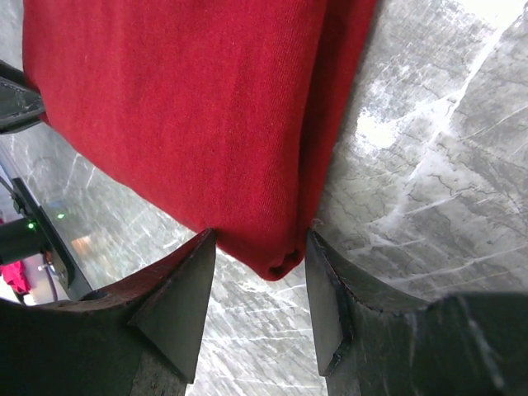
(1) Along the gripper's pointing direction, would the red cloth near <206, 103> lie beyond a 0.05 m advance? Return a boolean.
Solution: False
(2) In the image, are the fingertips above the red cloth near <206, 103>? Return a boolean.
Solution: False.
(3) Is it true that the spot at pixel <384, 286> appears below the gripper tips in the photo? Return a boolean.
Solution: True.
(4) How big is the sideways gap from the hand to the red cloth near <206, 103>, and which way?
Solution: 2.2 cm left, roughly.
